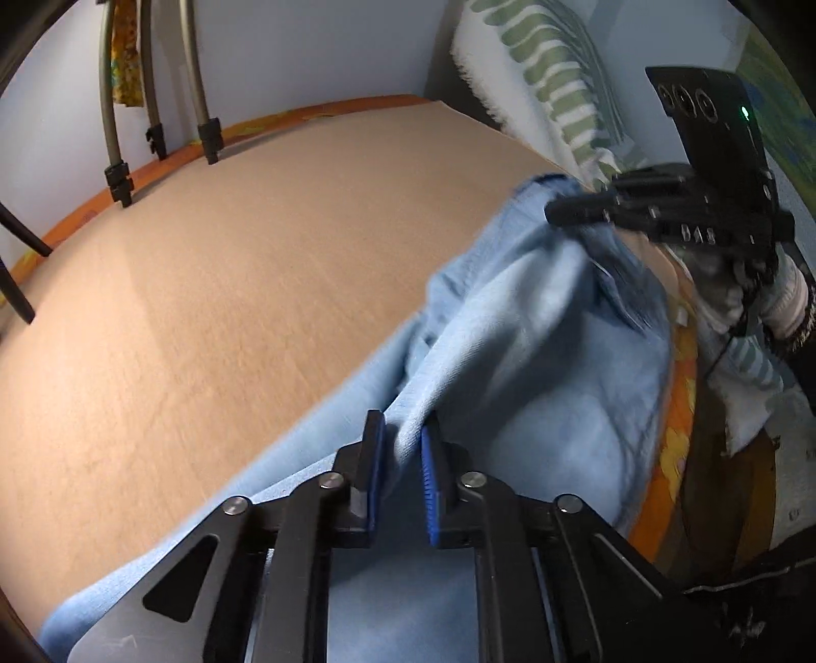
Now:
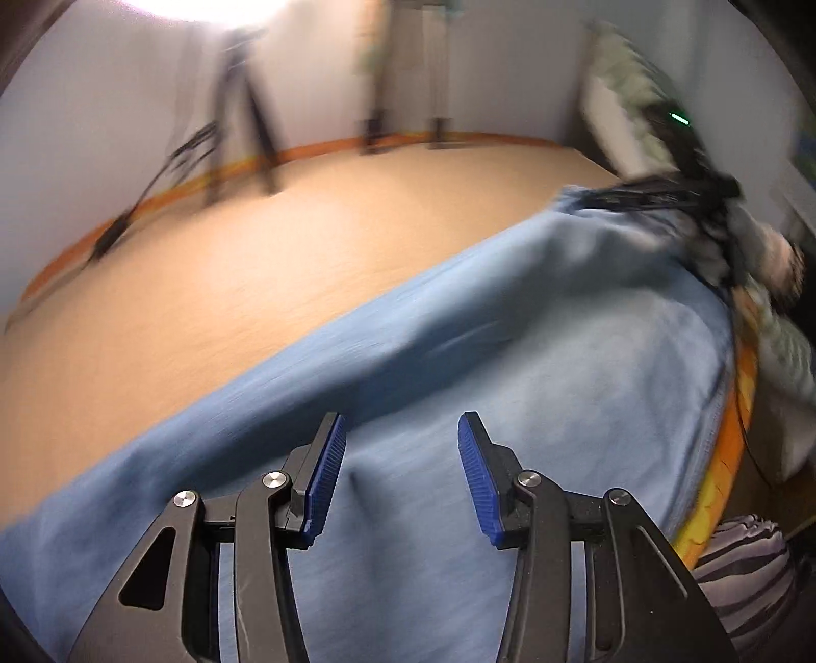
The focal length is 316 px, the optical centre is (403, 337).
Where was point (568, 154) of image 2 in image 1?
[434, 112]
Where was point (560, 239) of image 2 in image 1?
moved
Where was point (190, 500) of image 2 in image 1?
on the gripper
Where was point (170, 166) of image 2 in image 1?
out of view
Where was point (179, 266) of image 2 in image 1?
out of view
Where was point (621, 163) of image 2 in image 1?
[505, 113]
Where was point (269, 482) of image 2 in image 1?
on the gripper
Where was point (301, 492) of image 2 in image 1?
on the gripper
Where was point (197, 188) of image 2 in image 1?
out of view
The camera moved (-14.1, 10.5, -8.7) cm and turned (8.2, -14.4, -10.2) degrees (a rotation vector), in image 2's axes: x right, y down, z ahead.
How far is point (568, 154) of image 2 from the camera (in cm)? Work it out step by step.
Same point in image 1: (434, 112)
Lens distortion: too large to triangulate
Estimated depth ≈ 52.2 cm
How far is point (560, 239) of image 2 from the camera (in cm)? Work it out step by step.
Same point in image 1: it moved, so can't triangulate
Estimated depth ≈ 18.3 cm
